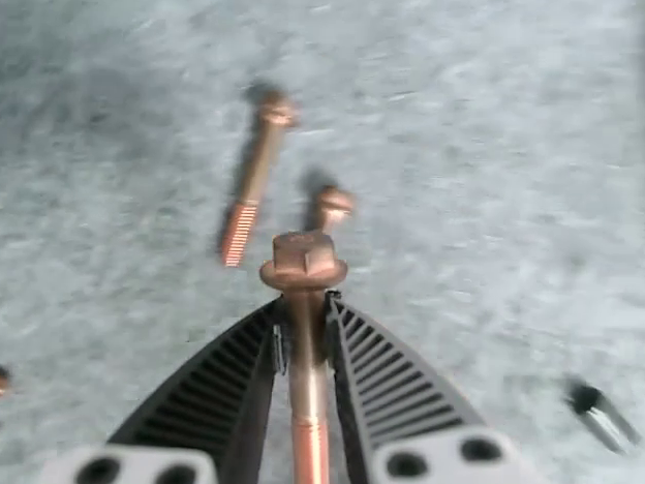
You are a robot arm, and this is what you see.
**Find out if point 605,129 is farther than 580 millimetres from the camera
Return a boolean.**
false

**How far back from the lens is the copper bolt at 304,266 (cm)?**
Estimated at 12.0 centimetres.

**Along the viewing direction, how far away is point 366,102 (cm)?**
21.8 centimetres, roughly.

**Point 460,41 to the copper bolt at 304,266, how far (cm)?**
Roughly 16.3 centimetres in a straight line.

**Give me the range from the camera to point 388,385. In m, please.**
Close to 0.094 metres.

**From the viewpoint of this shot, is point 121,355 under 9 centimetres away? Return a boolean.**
false

